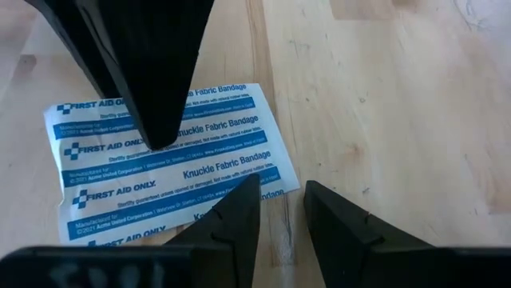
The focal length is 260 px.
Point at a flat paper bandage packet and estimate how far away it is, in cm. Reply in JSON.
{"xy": [167, 156], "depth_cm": 10.8}
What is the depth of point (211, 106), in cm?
12.1
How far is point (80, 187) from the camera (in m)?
0.097
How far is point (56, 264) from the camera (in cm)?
3.6
